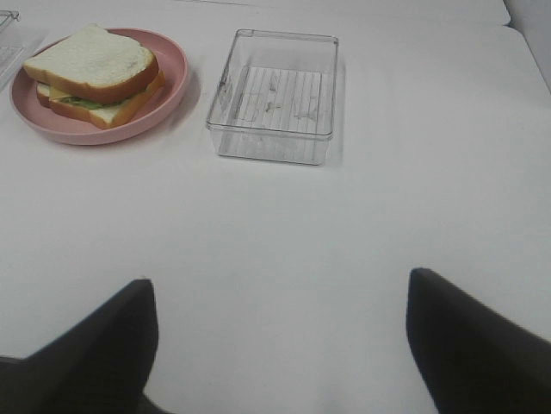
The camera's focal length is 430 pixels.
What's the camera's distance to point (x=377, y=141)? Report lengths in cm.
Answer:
49 cm
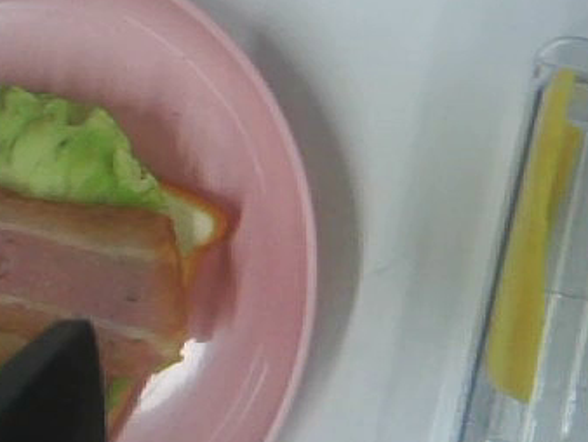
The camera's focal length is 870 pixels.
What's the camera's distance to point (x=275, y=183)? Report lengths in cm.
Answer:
27 cm
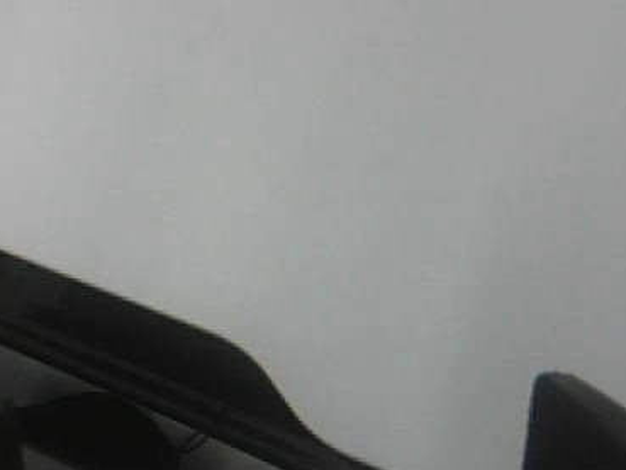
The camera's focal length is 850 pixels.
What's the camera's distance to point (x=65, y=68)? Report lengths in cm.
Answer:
35 cm
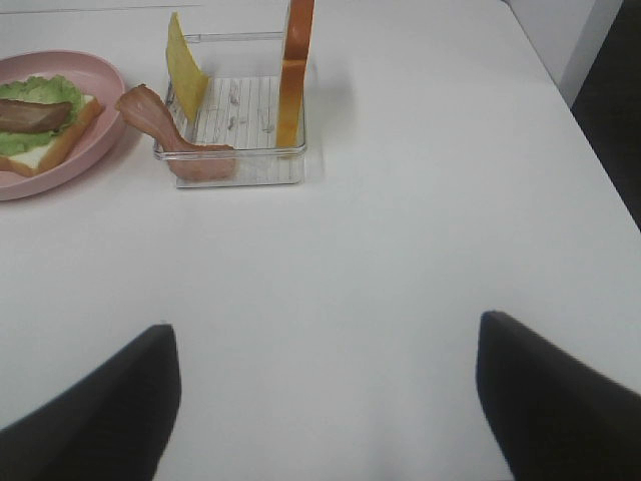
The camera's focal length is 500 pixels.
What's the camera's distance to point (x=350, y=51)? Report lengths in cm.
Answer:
60 cm
